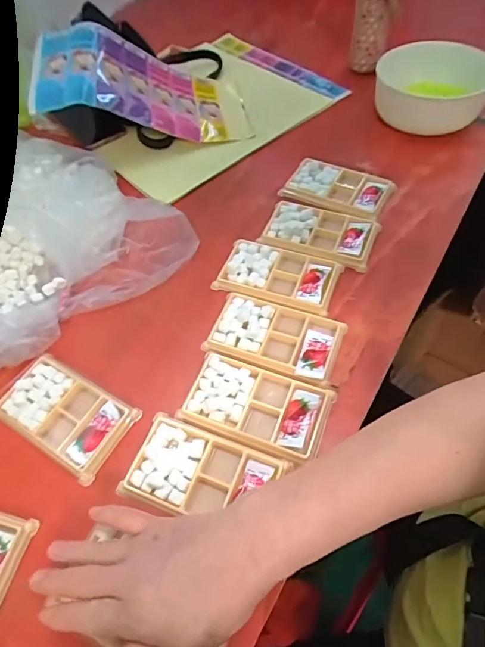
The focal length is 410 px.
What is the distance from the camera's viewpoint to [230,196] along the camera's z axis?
1.917 feet

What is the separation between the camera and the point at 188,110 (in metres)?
0.655

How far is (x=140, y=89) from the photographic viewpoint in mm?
615

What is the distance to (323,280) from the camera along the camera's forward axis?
1.509 ft

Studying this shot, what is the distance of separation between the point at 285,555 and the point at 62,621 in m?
0.164

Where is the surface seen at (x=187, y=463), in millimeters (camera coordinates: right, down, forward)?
(-49, 126, 368)

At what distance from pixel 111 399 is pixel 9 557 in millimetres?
151

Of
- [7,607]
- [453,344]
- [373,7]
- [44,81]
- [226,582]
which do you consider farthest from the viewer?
[453,344]

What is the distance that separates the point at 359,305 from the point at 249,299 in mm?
123

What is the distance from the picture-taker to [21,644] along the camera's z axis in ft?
1.027

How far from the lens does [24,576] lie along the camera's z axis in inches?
13.25

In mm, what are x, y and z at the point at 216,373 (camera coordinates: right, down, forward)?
(-26, 50, 413)

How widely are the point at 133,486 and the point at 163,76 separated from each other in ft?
2.062

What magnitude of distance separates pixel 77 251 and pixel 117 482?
11.02 inches

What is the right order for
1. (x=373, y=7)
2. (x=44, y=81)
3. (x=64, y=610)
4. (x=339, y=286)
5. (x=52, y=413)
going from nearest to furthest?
(x=64, y=610) < (x=52, y=413) < (x=339, y=286) < (x=44, y=81) < (x=373, y=7)

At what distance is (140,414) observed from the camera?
0.404m

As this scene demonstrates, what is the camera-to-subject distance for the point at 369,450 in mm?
281

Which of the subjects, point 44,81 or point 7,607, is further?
point 44,81

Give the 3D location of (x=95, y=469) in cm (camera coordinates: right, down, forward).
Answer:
(-13.5, 13.4, 37.4)

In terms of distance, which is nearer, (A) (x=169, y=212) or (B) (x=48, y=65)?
(A) (x=169, y=212)

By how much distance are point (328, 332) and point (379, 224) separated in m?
0.168

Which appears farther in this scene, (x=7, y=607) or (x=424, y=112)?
(x=424, y=112)

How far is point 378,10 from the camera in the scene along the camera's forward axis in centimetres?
64.9
